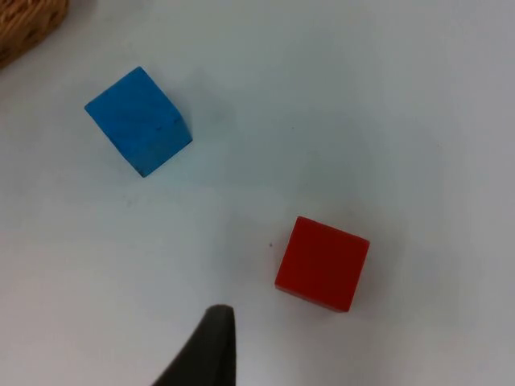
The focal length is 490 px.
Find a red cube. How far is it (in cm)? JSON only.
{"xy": [322, 262], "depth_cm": 30.9}
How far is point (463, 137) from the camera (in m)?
0.376
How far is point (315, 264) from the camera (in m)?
0.309
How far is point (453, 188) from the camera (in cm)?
36.7
